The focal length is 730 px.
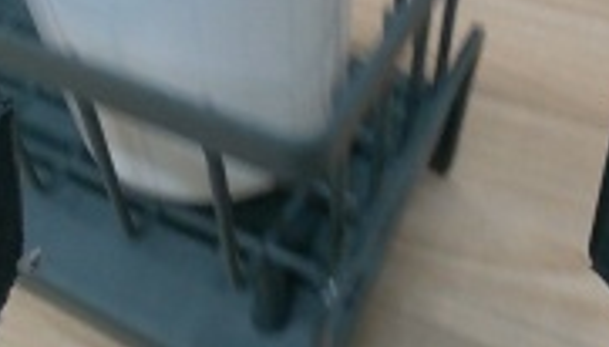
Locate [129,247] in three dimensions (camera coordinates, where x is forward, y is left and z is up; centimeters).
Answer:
(19.1, 4.6, -1.9)

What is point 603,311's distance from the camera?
0.657ft

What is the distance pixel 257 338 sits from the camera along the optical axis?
17.7cm

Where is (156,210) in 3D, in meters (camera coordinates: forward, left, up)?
(0.192, 0.039, -0.010)

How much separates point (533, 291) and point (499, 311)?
0.01 metres

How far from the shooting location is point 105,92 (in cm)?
11.3

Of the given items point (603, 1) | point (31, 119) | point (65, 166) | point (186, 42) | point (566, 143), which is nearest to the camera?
point (186, 42)

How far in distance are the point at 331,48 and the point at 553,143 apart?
12.0cm

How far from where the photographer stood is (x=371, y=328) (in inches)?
7.77

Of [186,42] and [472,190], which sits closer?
[186,42]

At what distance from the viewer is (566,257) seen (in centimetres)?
21.1

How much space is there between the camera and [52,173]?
8.06 inches

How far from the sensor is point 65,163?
0.19 metres

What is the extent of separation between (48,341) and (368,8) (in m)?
0.17

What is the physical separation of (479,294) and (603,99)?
0.294 ft

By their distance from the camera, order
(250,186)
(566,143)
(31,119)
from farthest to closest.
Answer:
(566,143) > (31,119) > (250,186)

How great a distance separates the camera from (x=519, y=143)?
0.780 feet

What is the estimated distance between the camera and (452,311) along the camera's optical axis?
200 mm

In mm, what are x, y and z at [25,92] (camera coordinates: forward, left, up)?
(218, 86, 25)

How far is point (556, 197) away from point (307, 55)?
0.390 feet

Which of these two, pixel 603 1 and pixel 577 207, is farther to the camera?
pixel 603 1

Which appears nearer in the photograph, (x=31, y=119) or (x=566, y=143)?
(x=31, y=119)
